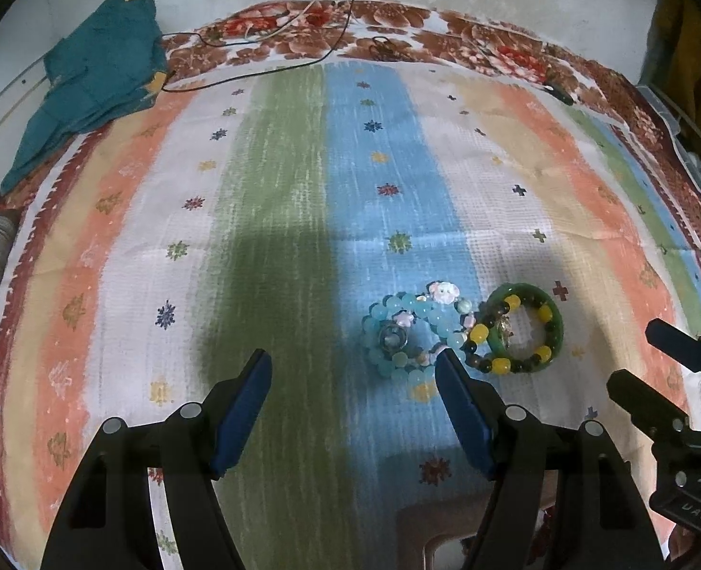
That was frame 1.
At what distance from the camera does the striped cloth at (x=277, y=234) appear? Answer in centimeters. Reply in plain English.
The striped cloth at (x=277, y=234) has a depth from the camera of 23.3 cm.

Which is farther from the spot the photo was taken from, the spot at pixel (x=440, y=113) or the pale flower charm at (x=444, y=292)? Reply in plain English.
Looking at the spot at pixel (x=440, y=113) and the pale flower charm at (x=444, y=292), the one further back is the spot at pixel (x=440, y=113).

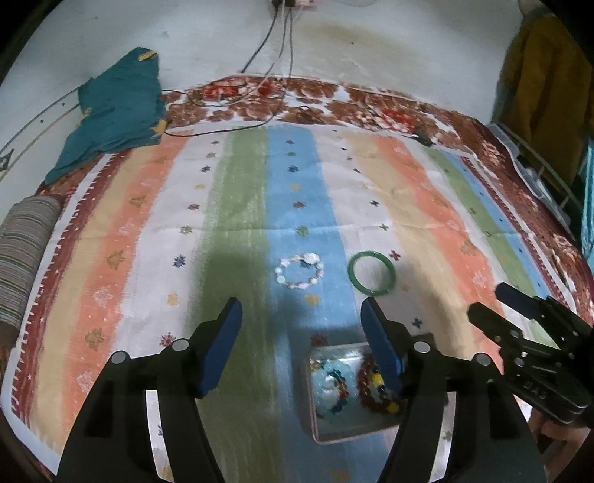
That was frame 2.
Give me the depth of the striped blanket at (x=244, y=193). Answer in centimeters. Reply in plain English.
The camera is separated from the striped blanket at (x=244, y=193) by 40.0 cm.

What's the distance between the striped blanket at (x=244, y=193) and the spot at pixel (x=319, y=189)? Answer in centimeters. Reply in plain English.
The spot at pixel (x=319, y=189) lies at a distance from the striped blanket at (x=244, y=193) of about 14.1 cm.

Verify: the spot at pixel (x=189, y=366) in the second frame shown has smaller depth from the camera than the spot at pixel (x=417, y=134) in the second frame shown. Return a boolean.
True

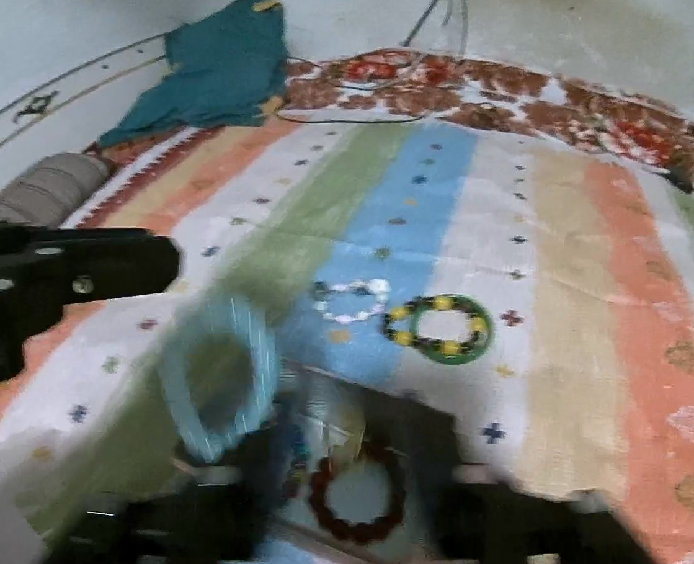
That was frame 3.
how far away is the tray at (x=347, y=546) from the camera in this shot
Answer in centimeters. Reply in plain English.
The z-distance from the camera to the tray at (x=347, y=546) is 19.1 cm.

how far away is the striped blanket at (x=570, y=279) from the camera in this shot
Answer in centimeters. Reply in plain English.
The striped blanket at (x=570, y=279) sits 34.4 cm from the camera.

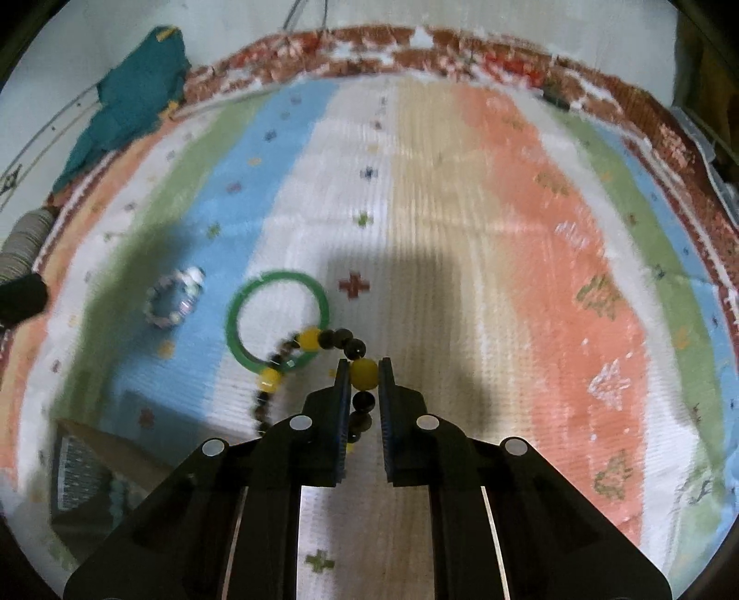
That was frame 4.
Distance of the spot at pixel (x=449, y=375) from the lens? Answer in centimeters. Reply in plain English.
The spot at pixel (x=449, y=375) has a depth from the camera of 15.3 cm.

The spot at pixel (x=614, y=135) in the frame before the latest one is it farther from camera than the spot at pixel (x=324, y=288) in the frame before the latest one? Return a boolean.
True

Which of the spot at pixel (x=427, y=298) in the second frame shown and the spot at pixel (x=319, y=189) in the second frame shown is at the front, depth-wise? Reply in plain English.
Of the two, the spot at pixel (x=427, y=298) in the second frame shown and the spot at pixel (x=319, y=189) in the second frame shown, the one nearest the camera is the spot at pixel (x=427, y=298) in the second frame shown.

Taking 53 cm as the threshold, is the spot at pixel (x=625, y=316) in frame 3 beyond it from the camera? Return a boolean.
False

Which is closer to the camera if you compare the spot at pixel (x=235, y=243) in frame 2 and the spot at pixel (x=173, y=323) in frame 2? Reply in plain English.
Of the spot at pixel (x=235, y=243) in frame 2 and the spot at pixel (x=173, y=323) in frame 2, nearest the camera position is the spot at pixel (x=173, y=323) in frame 2.

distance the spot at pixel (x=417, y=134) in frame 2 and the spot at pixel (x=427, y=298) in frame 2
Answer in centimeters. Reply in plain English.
The distance of the spot at pixel (x=417, y=134) in frame 2 from the spot at pixel (x=427, y=298) in frame 2 is about 66.2 cm.

